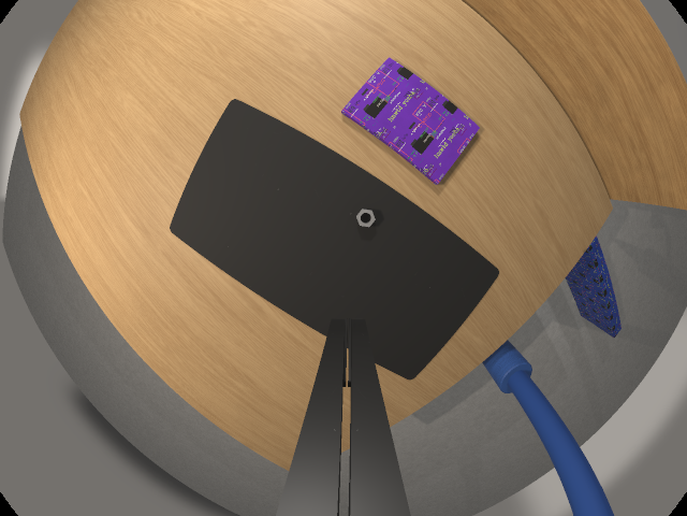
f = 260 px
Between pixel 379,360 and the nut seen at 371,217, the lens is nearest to the nut seen at 371,217.
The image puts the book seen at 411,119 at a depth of 35 cm.
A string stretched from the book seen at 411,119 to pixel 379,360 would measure 42 cm.
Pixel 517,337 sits 143 cm from the camera.
